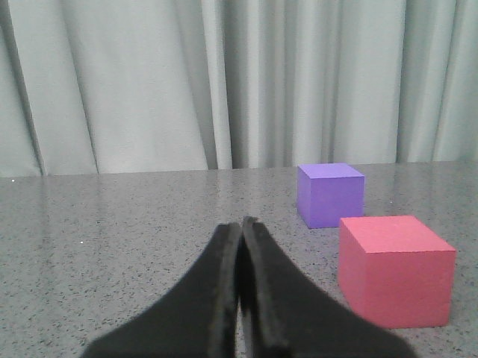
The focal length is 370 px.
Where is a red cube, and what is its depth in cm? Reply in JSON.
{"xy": [396, 272], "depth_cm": 24.5}
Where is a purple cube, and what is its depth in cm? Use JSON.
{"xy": [330, 194], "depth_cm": 40.6}
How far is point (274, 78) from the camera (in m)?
0.670
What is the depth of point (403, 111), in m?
0.684
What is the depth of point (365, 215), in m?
0.449
